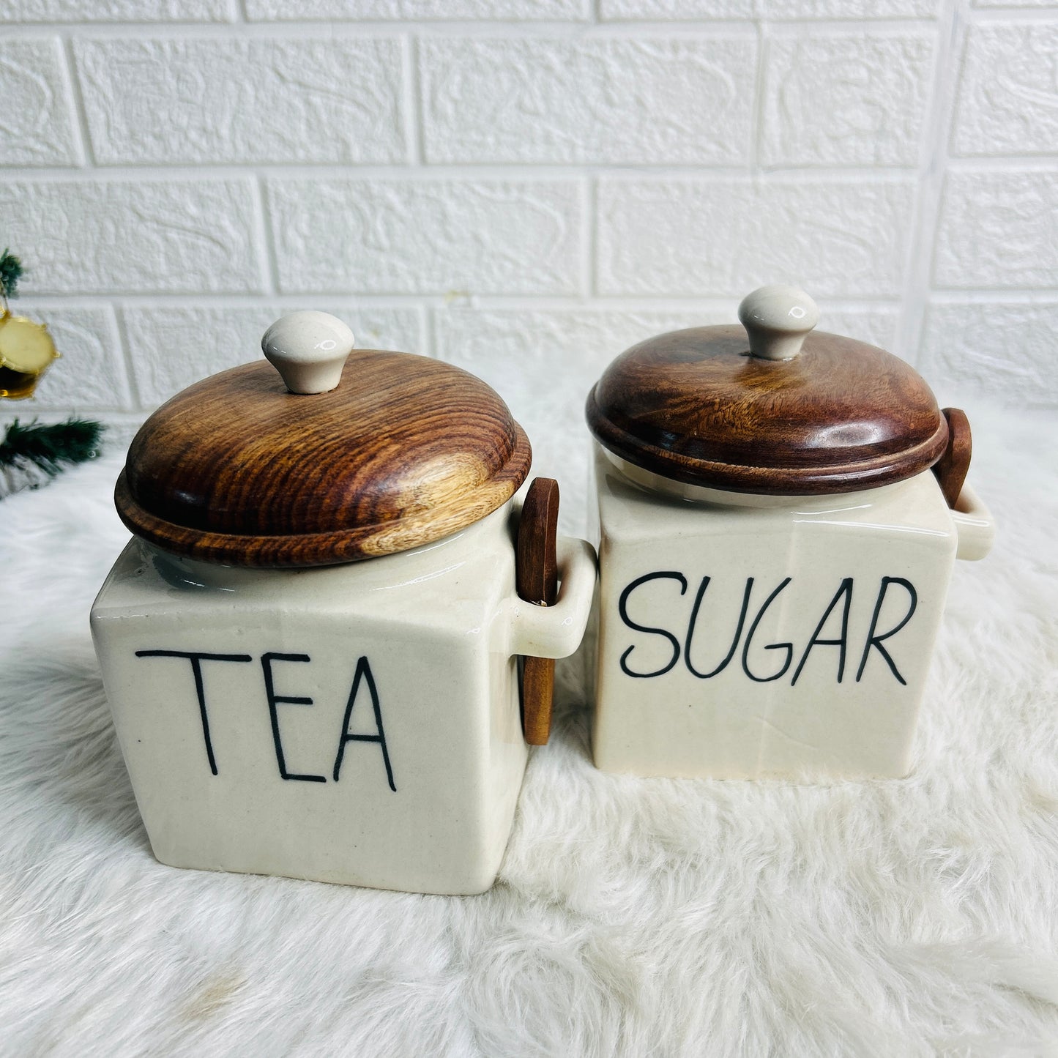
Of the ceramic tea canister at pixel <337, 617> and pixel <691, 9>, the one with the larger depth is pixel <691, 9>.
The estimated depth of the domed wooden lid at pixel <322, 456> from the camera is 0.359 m.
From where the picture was taken, the wooden spoon handle at pixel <539, 594> is about 0.404 m away.
In the comparison between pixel <236, 424> and pixel <53, 808>, the closer to the camera is pixel <236, 424>.
The photo places pixel <345, 495> at a depth of 0.354 m.
Measured in 3D, the distance from the domed wooden lid at pixel <322, 456> to the wooden spoon handle at pixel <539, 594> is 0.078 m.
